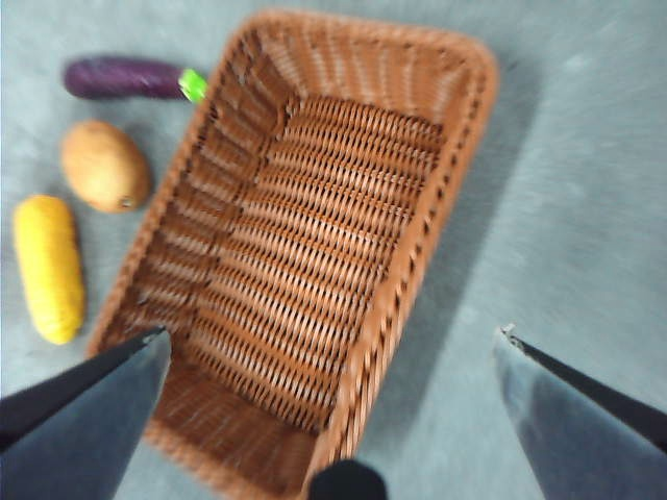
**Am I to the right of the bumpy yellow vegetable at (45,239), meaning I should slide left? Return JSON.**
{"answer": true}

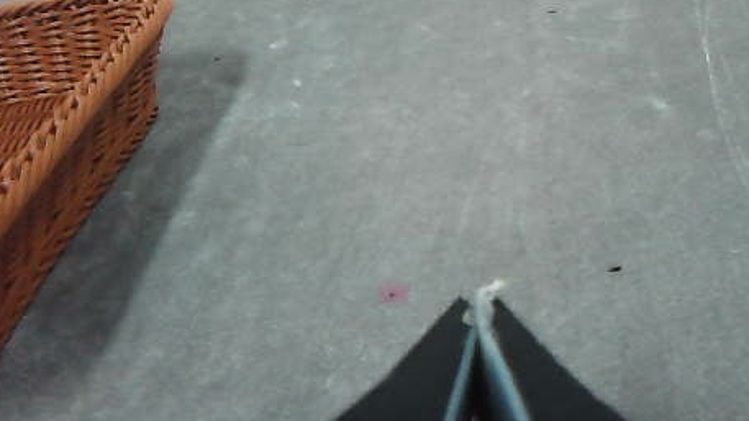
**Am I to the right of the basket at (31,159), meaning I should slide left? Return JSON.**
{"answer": true}

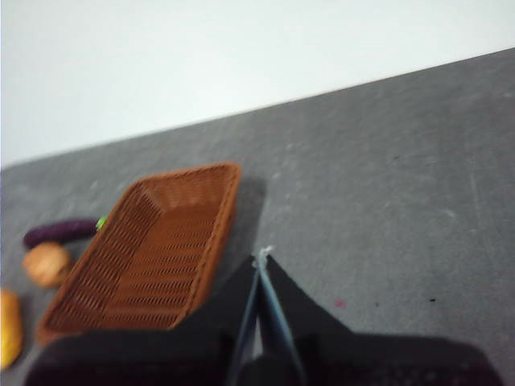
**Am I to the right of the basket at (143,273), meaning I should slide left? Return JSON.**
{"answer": true}

